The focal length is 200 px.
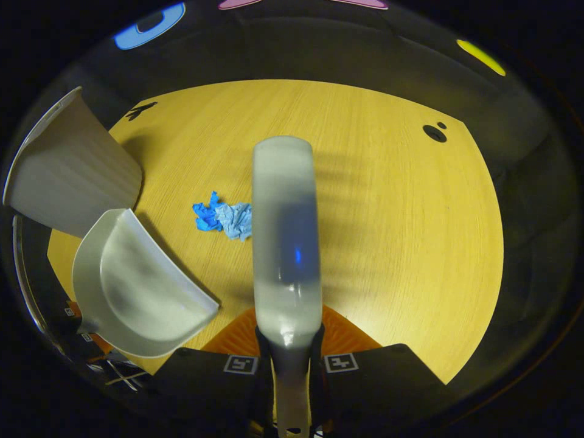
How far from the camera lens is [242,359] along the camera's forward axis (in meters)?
0.06

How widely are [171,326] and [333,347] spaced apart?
7.52 inches

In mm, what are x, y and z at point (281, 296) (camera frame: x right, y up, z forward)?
(-5, -42, 91)

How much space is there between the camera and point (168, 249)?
0.20 meters

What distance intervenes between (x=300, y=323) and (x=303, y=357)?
30 millimetres

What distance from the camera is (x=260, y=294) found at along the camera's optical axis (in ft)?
0.32

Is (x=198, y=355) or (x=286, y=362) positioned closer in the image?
(x=198, y=355)

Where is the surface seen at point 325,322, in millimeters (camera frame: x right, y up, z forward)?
(21, -68, 102)

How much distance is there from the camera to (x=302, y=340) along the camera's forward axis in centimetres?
8.7

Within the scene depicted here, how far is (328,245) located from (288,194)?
10.5 centimetres

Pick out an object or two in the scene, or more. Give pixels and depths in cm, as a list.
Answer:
- broom (284, 238): 9.7 cm

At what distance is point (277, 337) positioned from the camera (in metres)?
0.09

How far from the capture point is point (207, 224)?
0.638ft

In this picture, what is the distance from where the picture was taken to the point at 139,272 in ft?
0.62

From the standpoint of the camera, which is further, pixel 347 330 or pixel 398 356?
pixel 347 330

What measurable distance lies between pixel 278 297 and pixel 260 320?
20mm

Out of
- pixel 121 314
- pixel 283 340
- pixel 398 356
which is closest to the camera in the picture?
pixel 398 356

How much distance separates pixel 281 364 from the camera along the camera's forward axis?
8.8cm
